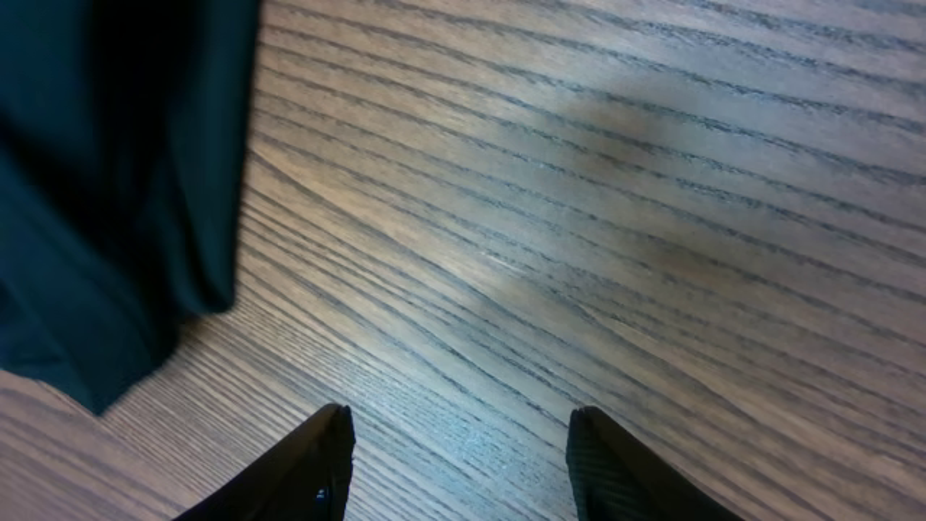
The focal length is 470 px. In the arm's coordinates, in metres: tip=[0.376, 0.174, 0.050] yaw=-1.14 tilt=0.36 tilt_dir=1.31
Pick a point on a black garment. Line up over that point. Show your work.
Black garment: at (126, 71)
Spot straight below the gripper: (510, 333)
Error right in the image ≈ -0.141 m
Error up in the image ≈ 0.086 m
Image right, in the arm's axes = (cos(yaw), sin(yaw)) = (cos(-1.14), sin(-1.14)) = (0.418, -0.909)
Image up, in the arm's axes = (-sin(yaw), cos(yaw)) = (0.909, 0.418)
Move = error right * image right + error up * image up = -0.141 * (0.418, -0.909) + 0.086 * (0.909, 0.418) = (0.019, 0.164) m
Goal = tip + move = (0.376, 0.174) + (0.019, 0.164) = (0.395, 0.338) m
Distance to move = sqrt(0.019^2 + 0.164^2) = 0.165 m
Lined up to begin with (within 0.02 m)? 0.165 >= 0.02, so no
